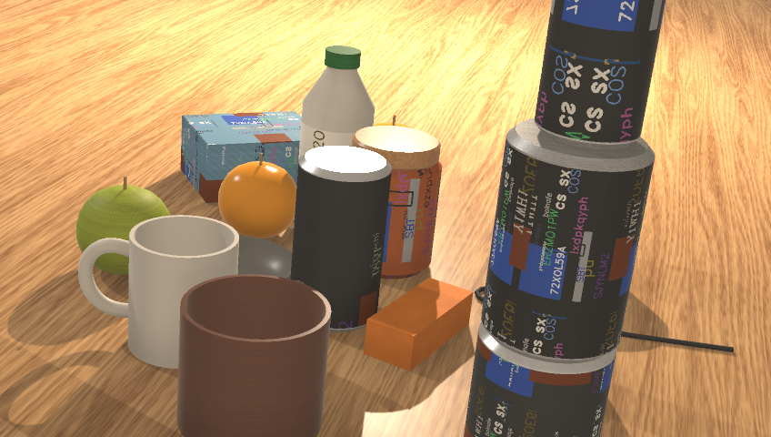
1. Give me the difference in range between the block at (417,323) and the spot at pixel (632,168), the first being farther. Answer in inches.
9.7
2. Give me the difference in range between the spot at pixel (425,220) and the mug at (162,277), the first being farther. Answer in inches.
6.8
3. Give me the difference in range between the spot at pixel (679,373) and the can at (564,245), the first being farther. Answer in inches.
10.4
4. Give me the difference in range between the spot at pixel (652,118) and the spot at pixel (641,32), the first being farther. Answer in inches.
35.7
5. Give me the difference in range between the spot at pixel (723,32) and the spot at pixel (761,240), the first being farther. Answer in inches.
36.5
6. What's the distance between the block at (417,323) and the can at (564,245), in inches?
10.0
